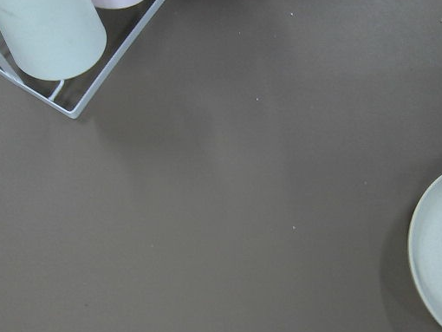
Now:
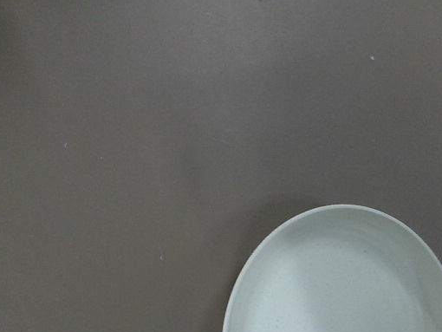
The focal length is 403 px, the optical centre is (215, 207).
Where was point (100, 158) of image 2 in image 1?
[340, 114]
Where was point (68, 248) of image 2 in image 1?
[323, 166]
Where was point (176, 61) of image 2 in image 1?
[387, 54]
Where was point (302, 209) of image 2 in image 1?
out of view
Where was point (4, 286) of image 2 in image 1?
[288, 185]
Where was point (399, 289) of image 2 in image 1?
out of view
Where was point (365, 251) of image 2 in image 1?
out of view
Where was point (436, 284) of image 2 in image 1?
out of view
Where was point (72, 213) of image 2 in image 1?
[325, 146]
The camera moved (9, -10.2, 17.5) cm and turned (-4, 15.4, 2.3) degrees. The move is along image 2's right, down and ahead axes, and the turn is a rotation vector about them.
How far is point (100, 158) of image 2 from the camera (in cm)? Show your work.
In image 1: (340, 114)
Lens distortion: small
Without the rotation = (340, 114) rotated by (4, -15.4, -2.3) degrees = (225, 86)
Shift in x = 225 − 100 = 125 px
Pixels from centre = 225 − 215 = 10 px
Depth = (focal length × move right − pixels from centre × move ahead) ÷ shift = (403 × 9 − 10 × 17.5) ÷ 125 = (3627 − 175) ÷ 125 = 3452 ÷ 125 = 27.6 cm
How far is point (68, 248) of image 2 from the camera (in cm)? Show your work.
In image 1: (323, 166)
Lens distortion: small
Without the rotation = (323, 166) rotated by (4, -15.4, -2.3) degrees = (210, 137)
Shift in x = 210 − 68 = 142 px
Pixels from centre = 210 − 215 = -5 px
Depth = (focal length × move right − pixels from centre × move ahead) ÷ shift = (403 × 9 − (-5) × 17.5) ÷ 142 = (3627 − (-87.5)) ÷ 142 = 3714.5 ÷ 142 = 26.2 cm
